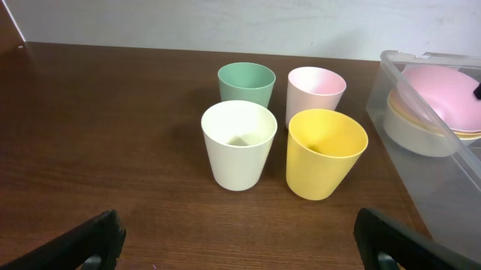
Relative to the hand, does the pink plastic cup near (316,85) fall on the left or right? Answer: right
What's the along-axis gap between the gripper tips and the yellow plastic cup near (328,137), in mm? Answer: 186
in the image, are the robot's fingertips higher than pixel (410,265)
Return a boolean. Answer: true
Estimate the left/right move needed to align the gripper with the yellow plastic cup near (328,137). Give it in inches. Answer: right by 4.0
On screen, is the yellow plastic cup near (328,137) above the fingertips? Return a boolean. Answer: true
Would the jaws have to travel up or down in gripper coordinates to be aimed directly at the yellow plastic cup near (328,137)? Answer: down
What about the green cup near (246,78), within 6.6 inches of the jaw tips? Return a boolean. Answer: false
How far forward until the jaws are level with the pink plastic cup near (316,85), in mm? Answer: 286
